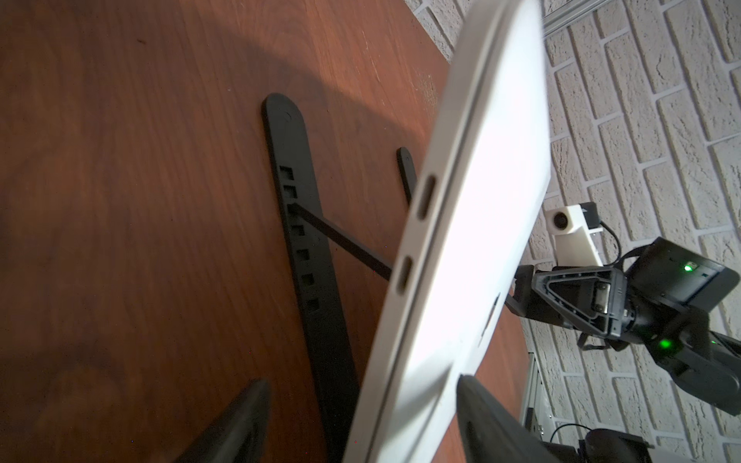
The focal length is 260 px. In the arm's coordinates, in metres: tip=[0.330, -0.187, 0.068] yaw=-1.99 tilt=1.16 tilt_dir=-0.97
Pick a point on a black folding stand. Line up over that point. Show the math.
Black folding stand: pixel (305, 224)
Spot straight below the gripper: (365, 385)
Error right in the image ≈ 0.002 m
Error up in the image ≈ 0.079 m
Image right, in the arm's axes = (cos(yaw), sin(yaw)) = (cos(-1.99), sin(-1.99)) = (-0.407, -0.913)
Image up, in the arm's axes = (-sin(yaw), cos(yaw)) = (0.913, -0.407)
Move = error right * image right + error up * image up = 0.002 * (-0.407, -0.913) + 0.079 * (0.913, -0.407) = (0.071, -0.034) m
Target = tip + move = (0.330, -0.187) + (0.071, -0.034) = (0.401, -0.221) m
Length of the move = sqrt(0.071^2 + (-0.034)^2) = 0.079 m
Already lined up (within 0.02 m)? 0.079 >= 0.02, so no
